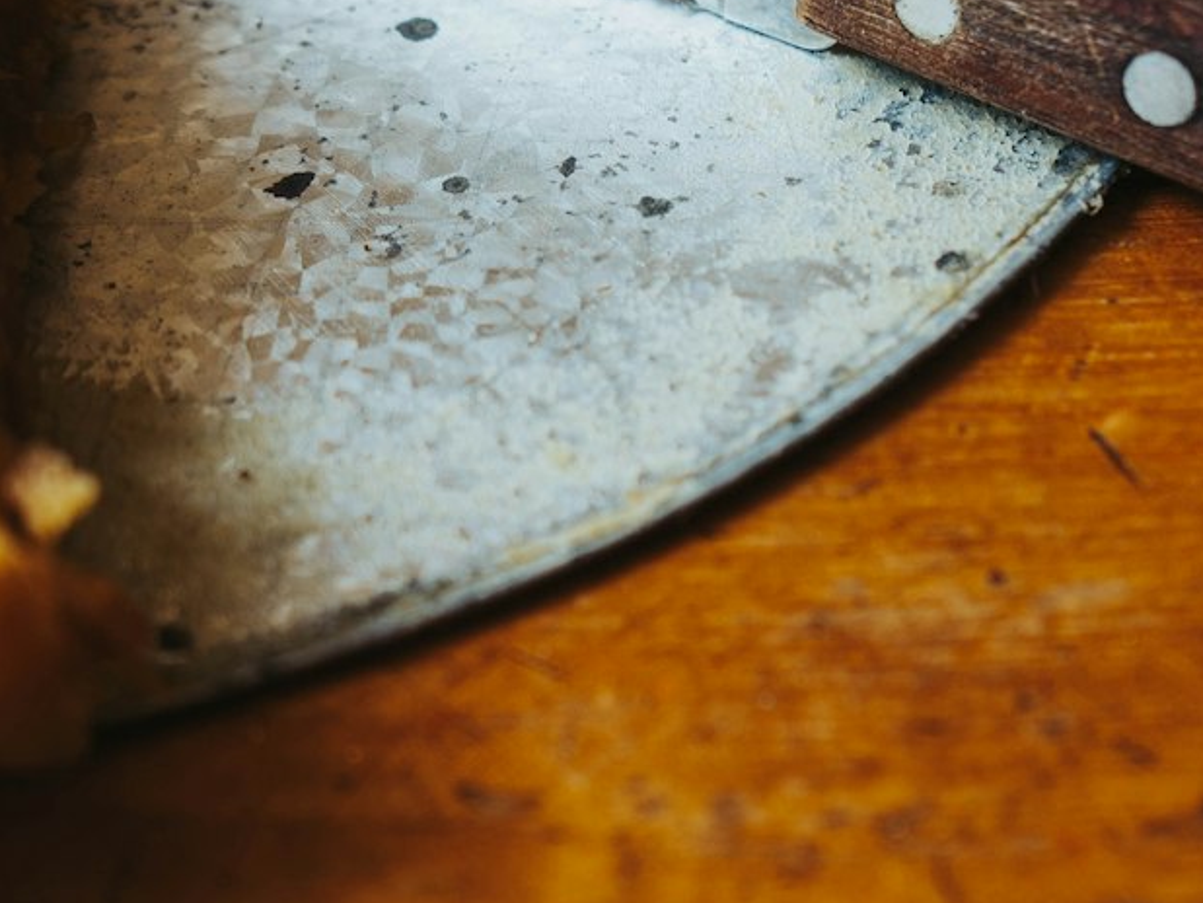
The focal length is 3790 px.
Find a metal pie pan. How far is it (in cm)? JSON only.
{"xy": [466, 257], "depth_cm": 46.9}
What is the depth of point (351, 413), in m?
0.449
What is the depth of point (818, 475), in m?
0.447
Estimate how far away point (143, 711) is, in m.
0.421
